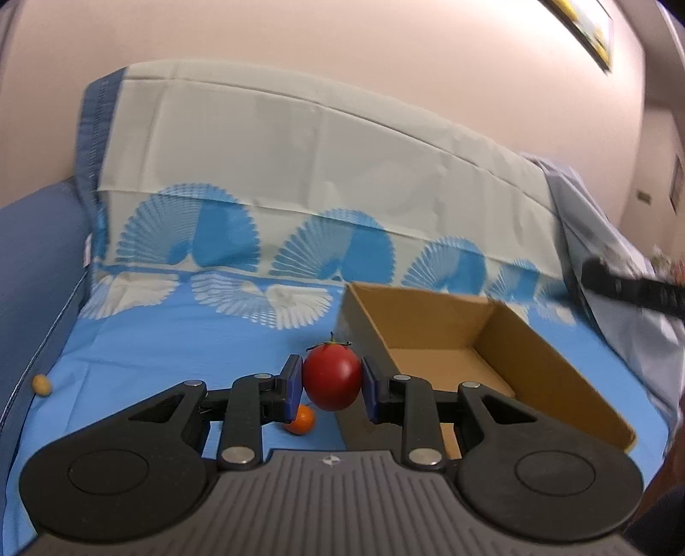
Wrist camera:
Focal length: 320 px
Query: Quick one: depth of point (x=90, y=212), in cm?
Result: 43.5
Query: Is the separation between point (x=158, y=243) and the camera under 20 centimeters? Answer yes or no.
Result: No
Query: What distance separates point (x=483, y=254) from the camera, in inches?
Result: 31.1
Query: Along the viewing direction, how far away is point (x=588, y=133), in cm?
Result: 99.4
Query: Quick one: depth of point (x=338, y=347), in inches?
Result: 5.9
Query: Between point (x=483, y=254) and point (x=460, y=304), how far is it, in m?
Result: 0.392
